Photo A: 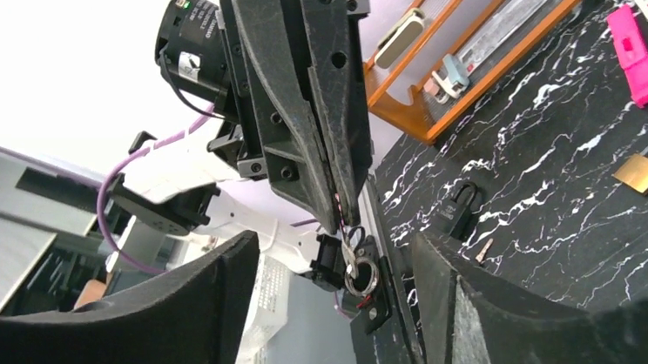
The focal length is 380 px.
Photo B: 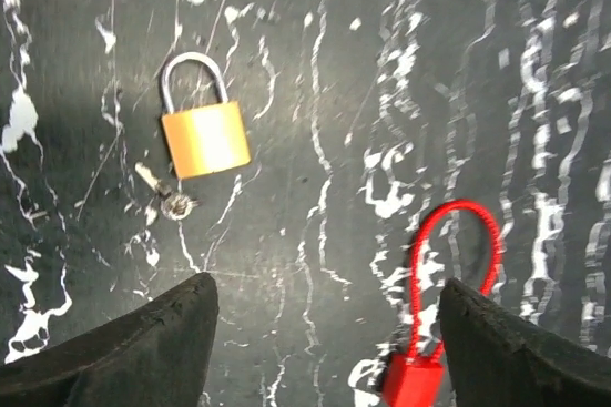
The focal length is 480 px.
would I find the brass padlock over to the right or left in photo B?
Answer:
left
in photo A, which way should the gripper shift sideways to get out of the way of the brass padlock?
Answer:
left
